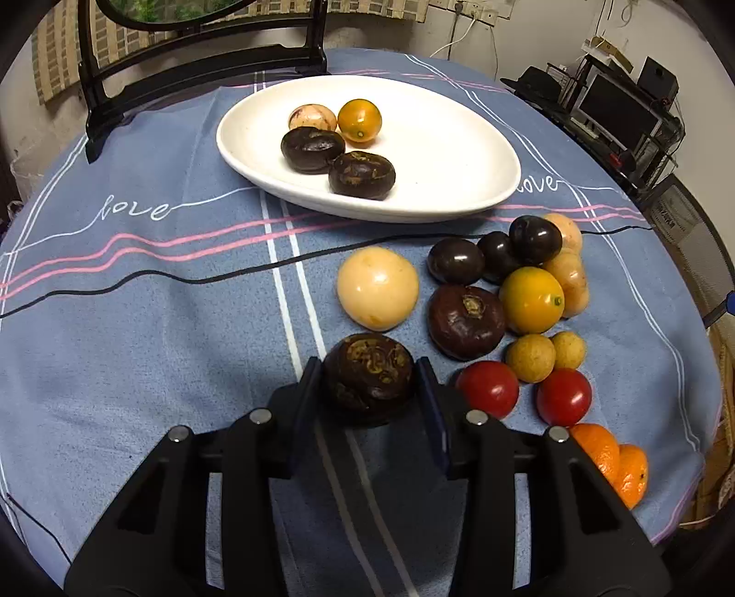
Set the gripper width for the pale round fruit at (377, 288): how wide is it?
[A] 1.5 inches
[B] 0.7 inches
[A] 1.5 inches
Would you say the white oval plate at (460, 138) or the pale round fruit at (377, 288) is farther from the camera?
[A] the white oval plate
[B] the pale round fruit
[A] the white oval plate
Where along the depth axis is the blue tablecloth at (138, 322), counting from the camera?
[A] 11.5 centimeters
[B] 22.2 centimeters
[A] 11.5 centimeters
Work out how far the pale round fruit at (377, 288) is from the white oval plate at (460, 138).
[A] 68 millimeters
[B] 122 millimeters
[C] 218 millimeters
[C] 218 millimeters
